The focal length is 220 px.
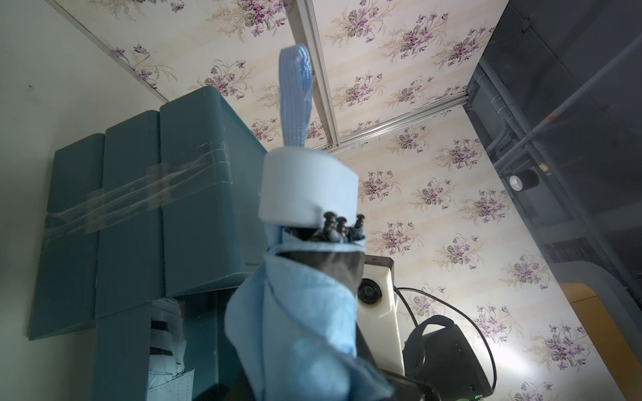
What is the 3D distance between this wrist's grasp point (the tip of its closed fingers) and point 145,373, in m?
0.191

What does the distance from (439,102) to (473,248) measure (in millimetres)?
575

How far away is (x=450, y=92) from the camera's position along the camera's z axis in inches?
37.17

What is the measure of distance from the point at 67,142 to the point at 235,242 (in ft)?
0.998

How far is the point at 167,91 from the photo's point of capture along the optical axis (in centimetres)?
57.0

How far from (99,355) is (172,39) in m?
0.543

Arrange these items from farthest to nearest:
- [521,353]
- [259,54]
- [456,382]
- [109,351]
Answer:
[521,353], [259,54], [109,351], [456,382]

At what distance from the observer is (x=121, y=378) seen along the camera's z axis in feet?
0.618

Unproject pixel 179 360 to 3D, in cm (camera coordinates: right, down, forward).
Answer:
(-14.7, 16.3, 24.1)

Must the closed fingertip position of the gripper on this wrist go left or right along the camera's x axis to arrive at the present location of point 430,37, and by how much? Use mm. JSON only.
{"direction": "right", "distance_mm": 344}

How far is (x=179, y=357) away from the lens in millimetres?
241

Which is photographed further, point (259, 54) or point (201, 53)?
point (259, 54)

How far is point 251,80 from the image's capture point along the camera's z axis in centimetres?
62.6

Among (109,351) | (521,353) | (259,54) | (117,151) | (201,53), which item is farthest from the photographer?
(521,353)

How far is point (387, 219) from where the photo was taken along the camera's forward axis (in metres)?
0.908

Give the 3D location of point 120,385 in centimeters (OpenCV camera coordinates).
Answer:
(-16.4, 14.7, 18.7)

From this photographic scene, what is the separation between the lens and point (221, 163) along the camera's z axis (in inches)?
9.13

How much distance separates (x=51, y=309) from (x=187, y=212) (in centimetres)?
16.2

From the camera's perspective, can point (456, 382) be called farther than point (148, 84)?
No

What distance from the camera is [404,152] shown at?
959 mm

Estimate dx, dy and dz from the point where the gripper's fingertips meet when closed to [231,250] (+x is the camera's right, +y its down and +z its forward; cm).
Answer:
(-7.8, -0.6, 11.1)

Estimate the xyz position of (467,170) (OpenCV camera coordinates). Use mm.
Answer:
(605, -103, 902)

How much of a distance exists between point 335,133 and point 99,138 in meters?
0.733

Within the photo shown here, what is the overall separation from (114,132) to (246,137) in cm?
15.1

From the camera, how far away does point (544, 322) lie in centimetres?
74.3

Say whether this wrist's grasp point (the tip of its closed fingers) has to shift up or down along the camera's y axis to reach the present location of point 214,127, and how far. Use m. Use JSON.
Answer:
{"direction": "up", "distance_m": 0.122}

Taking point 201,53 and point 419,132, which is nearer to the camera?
point 201,53
